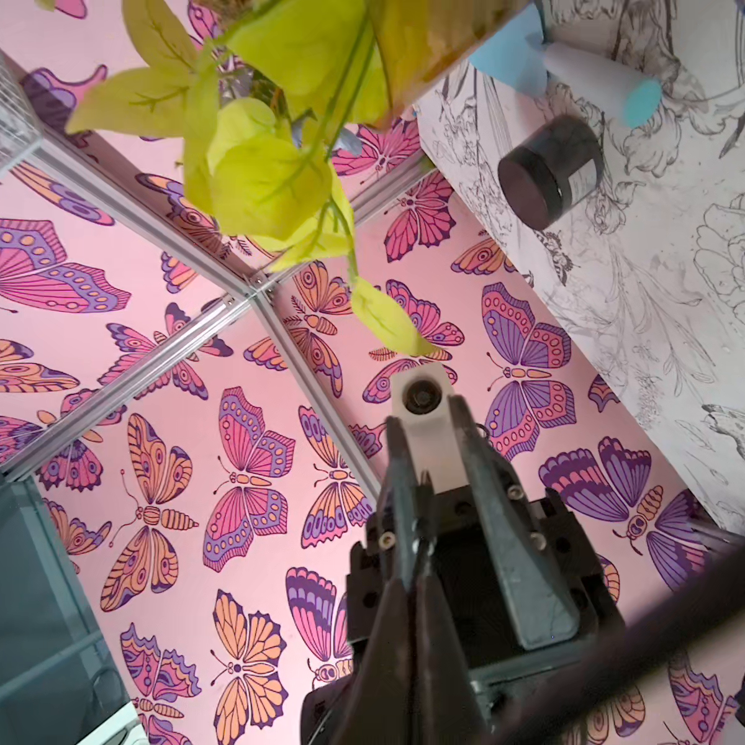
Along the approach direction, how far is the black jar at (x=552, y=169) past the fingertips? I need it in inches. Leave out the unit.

12.1

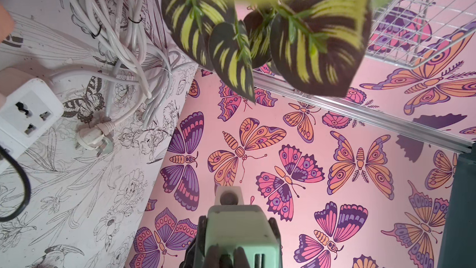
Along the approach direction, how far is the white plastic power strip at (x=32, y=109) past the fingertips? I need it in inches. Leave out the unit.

5.0

